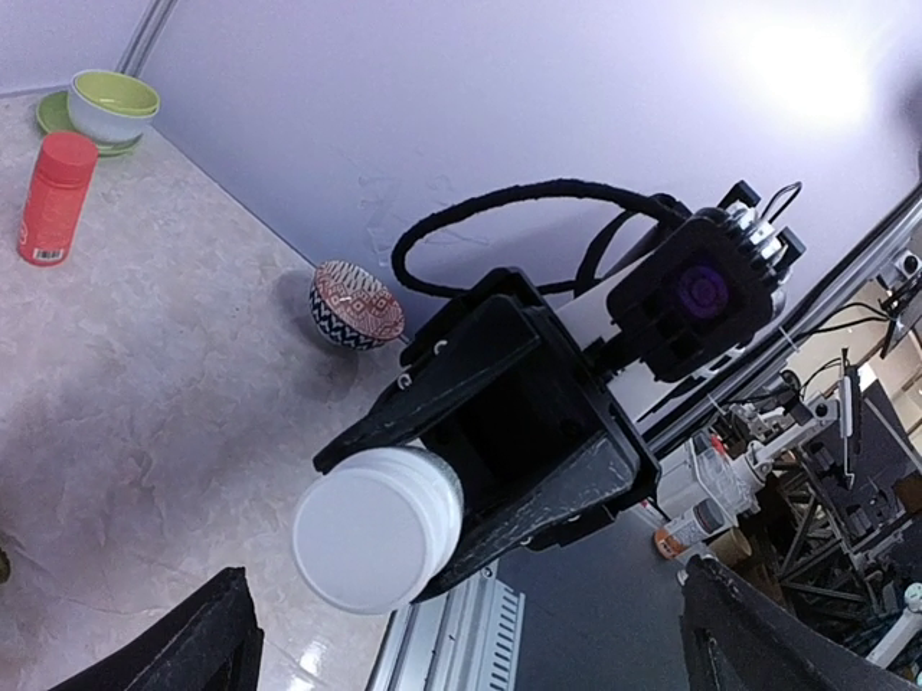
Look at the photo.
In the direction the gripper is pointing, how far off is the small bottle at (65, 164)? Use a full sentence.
Along where the gripper points, the separation between its tips and the small bottle at (65, 164) is 25.2 centimetres.

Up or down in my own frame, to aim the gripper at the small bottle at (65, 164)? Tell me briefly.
Go up.

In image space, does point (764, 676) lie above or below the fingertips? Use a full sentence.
Point (764, 676) appears below the fingertips in the picture.

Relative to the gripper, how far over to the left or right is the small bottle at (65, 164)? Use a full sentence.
For the fingers to line up with the small bottle at (65, 164), the hand should shift 29.7 centimetres left.

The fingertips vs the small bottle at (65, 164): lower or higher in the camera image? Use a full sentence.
In the camera image, the fingertips appear lower than the small bottle at (65, 164).

